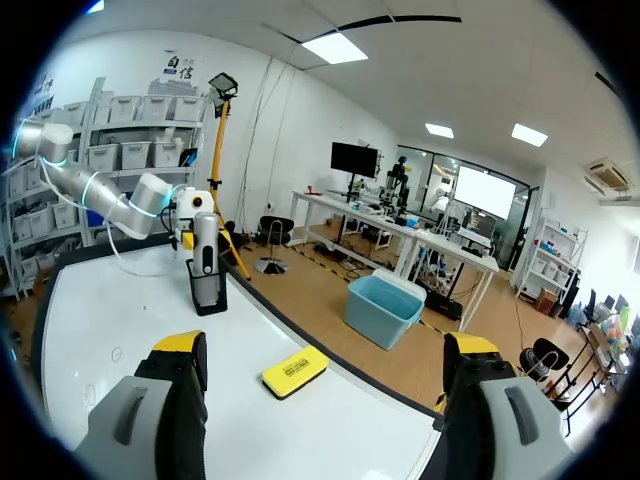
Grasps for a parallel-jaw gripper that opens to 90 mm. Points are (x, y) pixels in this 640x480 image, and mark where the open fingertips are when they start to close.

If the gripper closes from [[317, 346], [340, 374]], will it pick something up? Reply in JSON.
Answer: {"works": false, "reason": "slips"}

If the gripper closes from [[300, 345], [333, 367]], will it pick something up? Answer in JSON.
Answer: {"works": false, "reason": "off_balance"}

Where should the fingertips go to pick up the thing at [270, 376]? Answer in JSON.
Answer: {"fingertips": [[276, 361], [308, 397]]}

